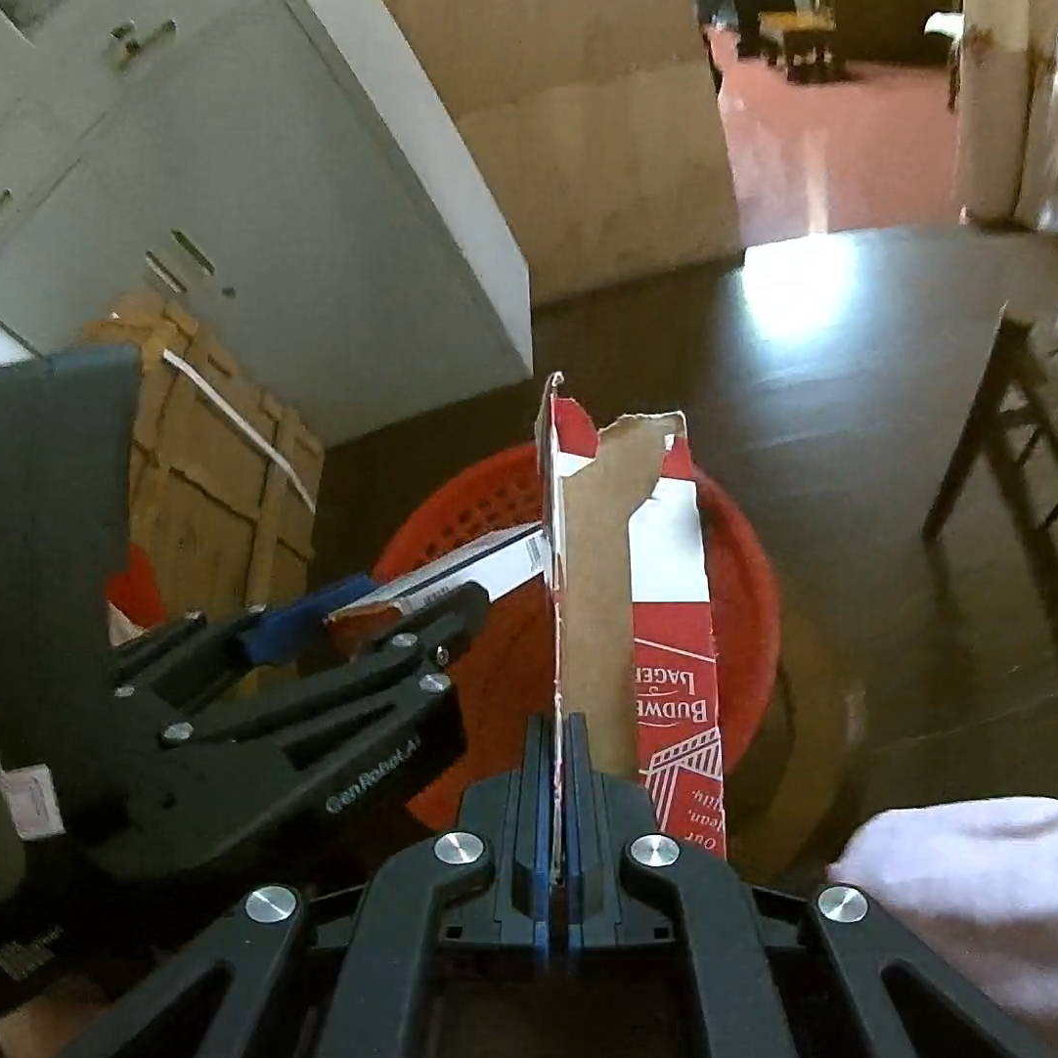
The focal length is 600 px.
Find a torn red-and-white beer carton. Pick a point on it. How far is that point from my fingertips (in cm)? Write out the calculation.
Where the fingertips would meet: at (560, 744), depth: about 12.9 cm
Torn red-and-white beer carton: at (631, 587), depth: about 12.6 cm
Ahead = object depth - fingertip depth = 12.6 - 12.9 = -0.3 cm
Right of the fingertips: about 1.5 cm
Down from the fingertips: about -3.5 cm
Straight-line distance = sqrt(ahead^2 + right^2 + down^2) = sqrt((-0.3)^2 + 1.5^2 + (-3.5)^2) = 3.8 cm
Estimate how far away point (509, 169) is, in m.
1.056
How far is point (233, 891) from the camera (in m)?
0.080
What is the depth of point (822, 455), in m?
0.913
